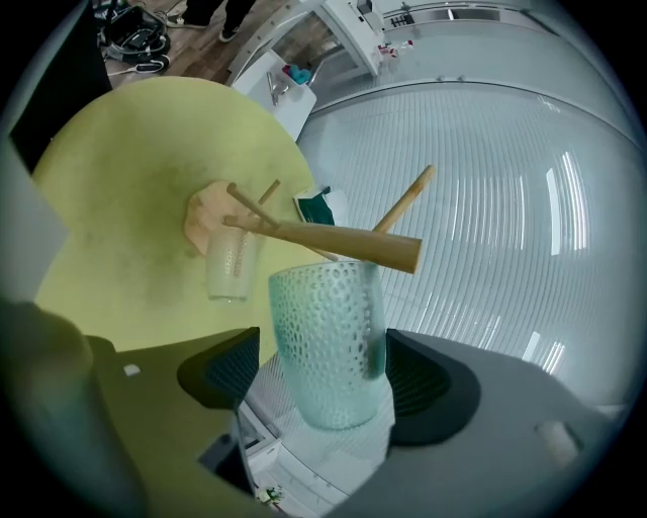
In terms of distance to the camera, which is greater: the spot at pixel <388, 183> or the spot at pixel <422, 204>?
The spot at pixel <388, 183> lies farther out.
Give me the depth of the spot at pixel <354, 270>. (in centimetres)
Roughly 7 centimeters.
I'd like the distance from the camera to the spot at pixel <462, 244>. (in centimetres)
I'd say 33 centimeters.
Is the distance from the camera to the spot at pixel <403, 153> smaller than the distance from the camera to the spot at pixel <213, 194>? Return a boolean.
False
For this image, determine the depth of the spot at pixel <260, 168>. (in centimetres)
That's 29 centimeters.
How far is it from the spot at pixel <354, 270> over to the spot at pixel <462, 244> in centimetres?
My estimate is 45 centimeters.
